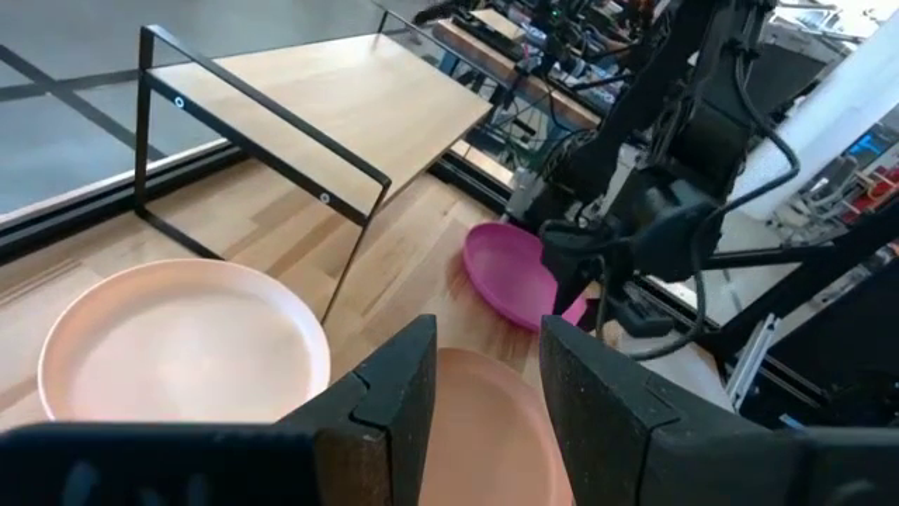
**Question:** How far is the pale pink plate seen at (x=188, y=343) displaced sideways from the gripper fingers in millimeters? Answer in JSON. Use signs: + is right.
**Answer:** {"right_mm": -218}

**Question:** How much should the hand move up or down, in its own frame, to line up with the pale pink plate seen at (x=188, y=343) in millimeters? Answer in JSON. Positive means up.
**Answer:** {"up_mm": -129}

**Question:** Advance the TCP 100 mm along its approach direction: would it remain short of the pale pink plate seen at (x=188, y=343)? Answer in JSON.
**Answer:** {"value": true}

